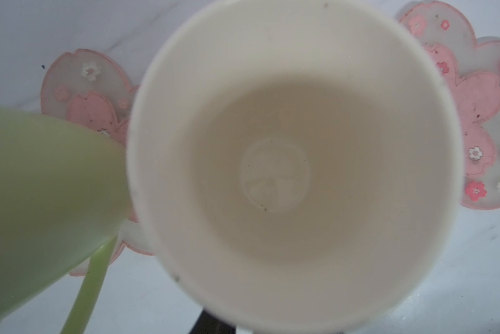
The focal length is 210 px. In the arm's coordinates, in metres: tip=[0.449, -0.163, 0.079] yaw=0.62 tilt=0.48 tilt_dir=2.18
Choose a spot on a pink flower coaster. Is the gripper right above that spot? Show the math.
Pink flower coaster: at (85, 98)
Where the gripper would land: (262, 224)
Error right in the image ≈ -0.132 m
Error up in the image ≈ 0.089 m
Image right, in the arm's axes = (cos(yaw), sin(yaw)) = (cos(0.62), sin(0.62)) = (0.814, 0.581)
Image up, in the arm's axes = (-sin(yaw), cos(yaw)) = (-0.581, 0.814)
Move = error right * image right + error up * image up = -0.132 * (0.814, 0.581) + 0.089 * (-0.581, 0.814) = (-0.159, -0.004) m
Target = tip + move = (0.449, -0.163) + (-0.159, -0.004) = (0.290, -0.167) m
Distance to move = sqrt((-0.159)^2 + (-0.004)^2) = 0.159 m
Lined up (within 0.02 m)? 0.159 >= 0.02, so no
